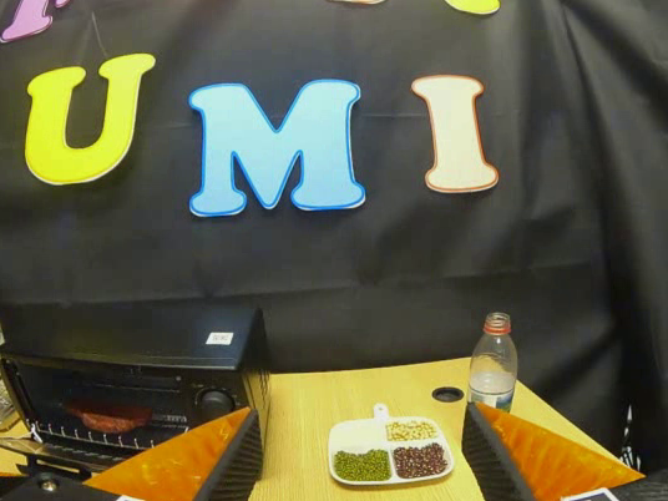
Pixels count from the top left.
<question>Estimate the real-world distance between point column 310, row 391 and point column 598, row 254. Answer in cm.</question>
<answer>71.9</answer>
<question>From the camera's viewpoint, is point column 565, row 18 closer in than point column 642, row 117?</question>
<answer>no</answer>
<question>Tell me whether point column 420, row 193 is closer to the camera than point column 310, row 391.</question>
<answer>no</answer>
